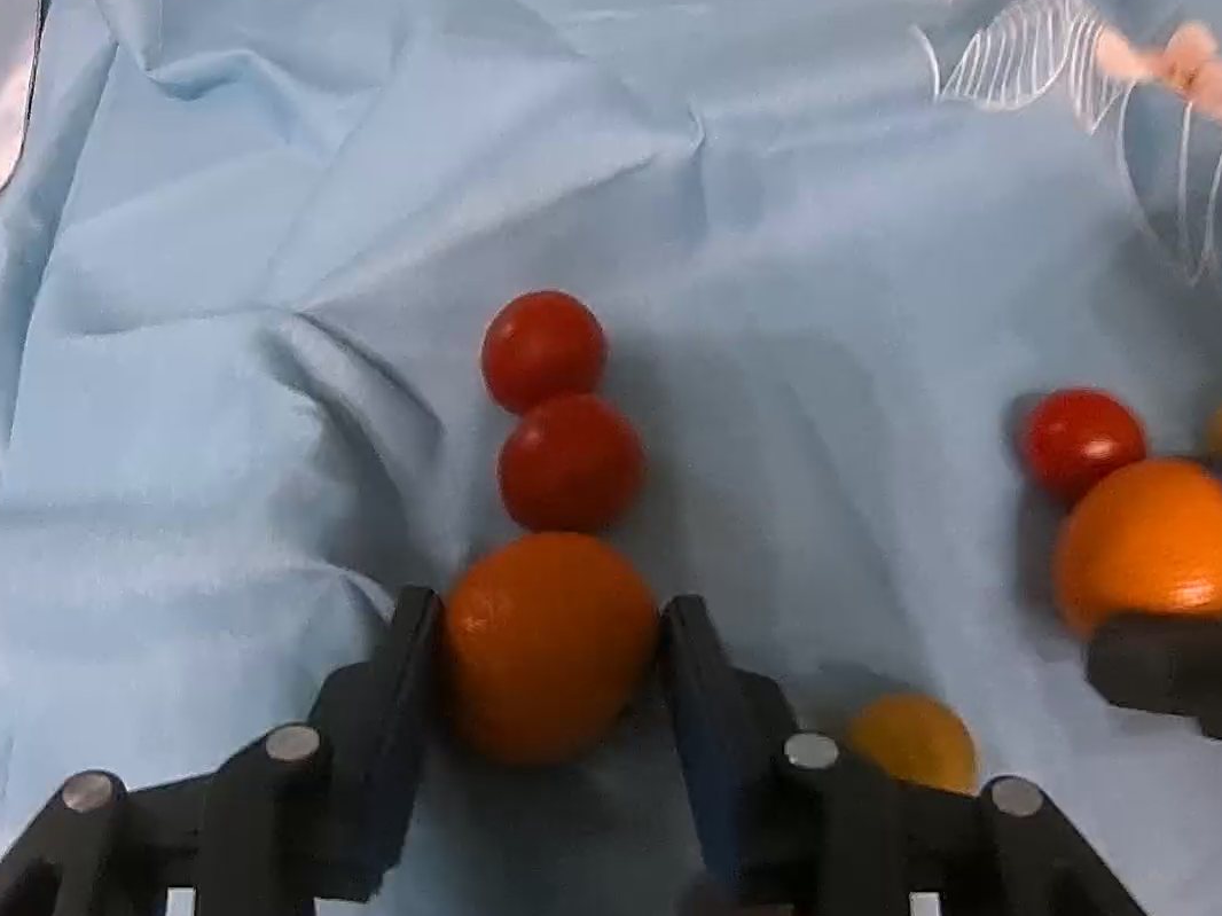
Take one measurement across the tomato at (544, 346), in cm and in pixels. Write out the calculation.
Actual size ≈ 2.8 cm
Opposite edges: (481, 366), (601, 329)
Apparent size = √((601 − 481)² + (366 − 329)²) = 126 px
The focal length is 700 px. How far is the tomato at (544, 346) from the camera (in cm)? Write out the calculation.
Depth = focal length × actual size / apparent size = 700 × 2.8 / 126 = 15.6 cm
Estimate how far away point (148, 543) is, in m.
0.13
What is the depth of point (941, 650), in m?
0.12
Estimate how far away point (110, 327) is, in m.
0.19
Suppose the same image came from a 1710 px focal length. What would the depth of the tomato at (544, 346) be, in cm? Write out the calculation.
Depth = focal length × actual size / apparent size = 1710 × 2.8 / 126 = 38.0 cm
